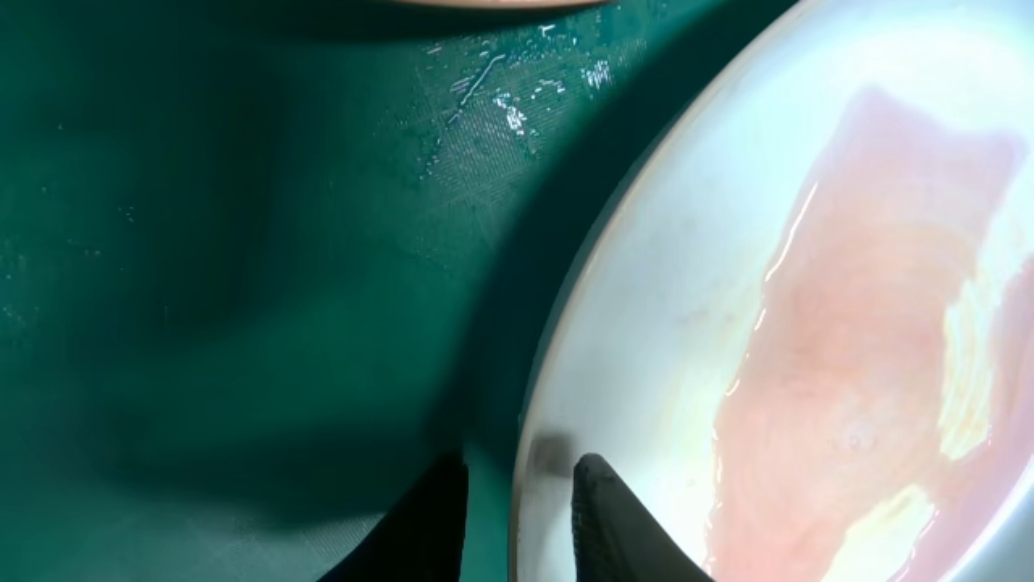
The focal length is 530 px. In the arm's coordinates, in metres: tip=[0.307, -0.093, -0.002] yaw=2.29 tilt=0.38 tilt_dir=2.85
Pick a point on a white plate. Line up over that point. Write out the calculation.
White plate: pixel (663, 309)
Where the gripper would land: (514, 478)
Gap right in the image: about 0.028 m
Gap up in the image: about 0.030 m
Image right, in the arm's axes = (cos(yaw), sin(yaw)) = (cos(2.29), sin(2.29)) = (-0.659, 0.752)
Image up, in the arm's axes = (-sin(yaw), cos(yaw)) = (-0.752, -0.659)
Move = gap right * image right + gap up * image up = 0.028 * (-0.659, 0.752) + 0.030 * (-0.752, -0.659) = (-0.041, 0.001) m
New position = tip + move = (0.307, -0.093) + (-0.041, 0.001) = (0.266, -0.092) m
Length of the move = sqrt((-0.041)^2 + 0.001^2) = 0.041 m
Lined up before the move (within 0.02 m)? 0.041 >= 0.02, so no
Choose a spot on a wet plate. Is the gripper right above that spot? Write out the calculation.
Wet plate: pixel (787, 361)
Where the gripper would land: (514, 478)
Gap right in the image: about 0.059 m
Gap up in the image: about 0.016 m
Image right, in the arm's axes = (cos(yaw), sin(yaw)) = (cos(2.29), sin(2.29)) = (-0.659, 0.752)
Image up, in the arm's axes = (-sin(yaw), cos(yaw)) = (-0.752, -0.659)
Move = gap right * image right + gap up * image up = 0.059 * (-0.659, 0.752) + 0.016 * (-0.752, -0.659) = (-0.051, 0.034) m
New position = tip + move = (0.307, -0.093) + (-0.051, 0.034) = (0.256, -0.059) m
Length of the move = sqrt((-0.051)^2 + 0.034^2) = 0.061 m
Lined up (within 0.02 m)? 0.061 >= 0.02, so no
